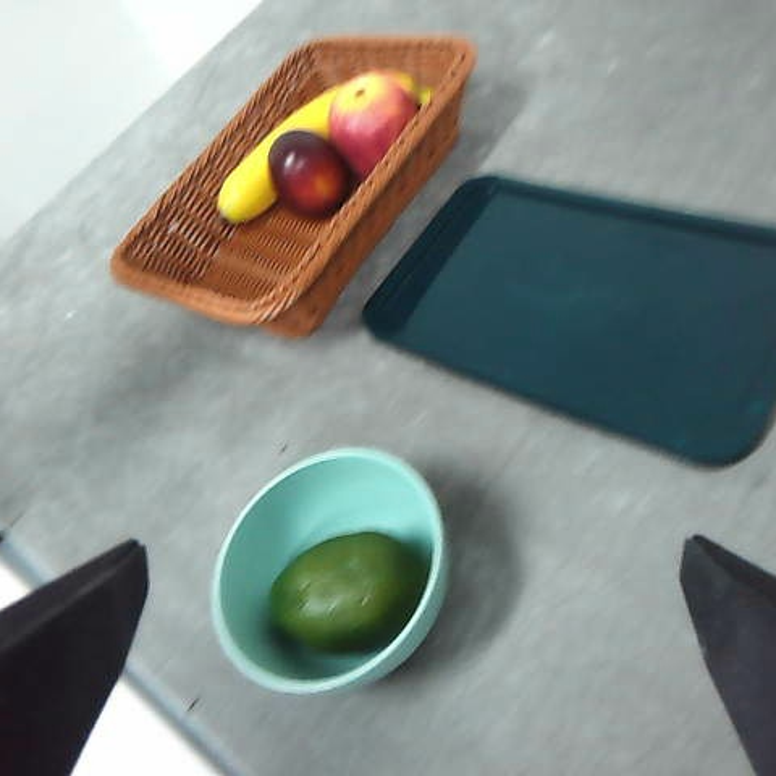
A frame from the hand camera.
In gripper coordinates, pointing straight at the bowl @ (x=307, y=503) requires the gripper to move down.
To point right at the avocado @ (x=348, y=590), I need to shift 1.3 inches to the left and 5.7 inches down.
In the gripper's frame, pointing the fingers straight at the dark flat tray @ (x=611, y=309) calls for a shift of 4.7 inches to the right and 1.8 inches down.
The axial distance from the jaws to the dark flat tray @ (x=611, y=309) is 12.8 inches.
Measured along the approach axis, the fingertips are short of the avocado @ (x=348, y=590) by 7.3 inches.
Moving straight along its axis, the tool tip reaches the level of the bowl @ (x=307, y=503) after 9.7 inches.
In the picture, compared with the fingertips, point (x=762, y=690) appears lower.
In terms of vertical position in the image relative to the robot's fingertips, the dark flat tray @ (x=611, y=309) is further up.
